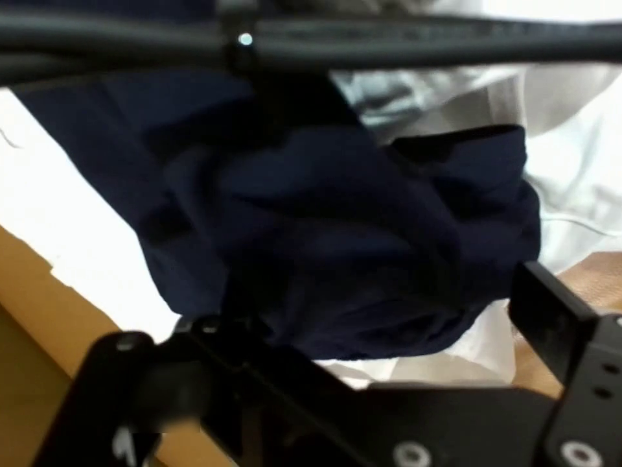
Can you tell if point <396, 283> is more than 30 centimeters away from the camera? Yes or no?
no
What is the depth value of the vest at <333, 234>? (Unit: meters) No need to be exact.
About 0.14 meters.
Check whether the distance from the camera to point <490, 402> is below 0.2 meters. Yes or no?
yes
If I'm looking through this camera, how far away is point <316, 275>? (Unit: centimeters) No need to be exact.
Approximately 14 centimeters.
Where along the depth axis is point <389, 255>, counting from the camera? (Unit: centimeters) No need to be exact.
I'd estimate 15 centimeters.
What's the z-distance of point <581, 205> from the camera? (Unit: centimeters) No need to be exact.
Its depth is about 21 centimeters.
